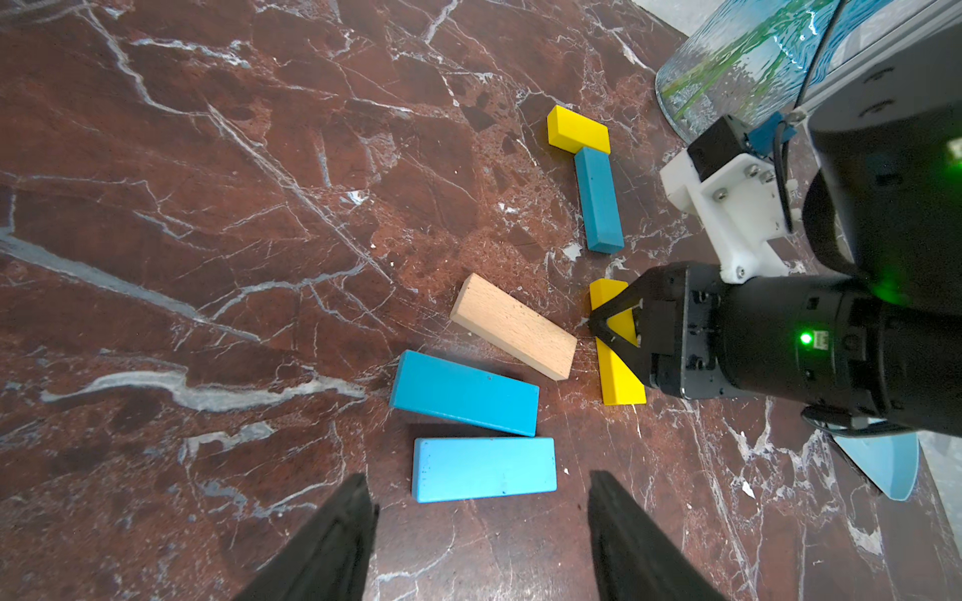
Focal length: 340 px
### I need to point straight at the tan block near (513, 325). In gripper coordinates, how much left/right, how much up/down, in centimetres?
It's 2.3 centimetres to the right and 2.7 centimetres down.

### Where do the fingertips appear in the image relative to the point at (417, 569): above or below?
The fingertips appear above the point at (417, 569) in the image.

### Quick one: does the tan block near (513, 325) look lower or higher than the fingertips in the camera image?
In the camera image, the tan block near (513, 325) appears higher than the fingertips.

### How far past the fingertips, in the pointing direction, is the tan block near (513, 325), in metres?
About 0.130 metres along the axis.

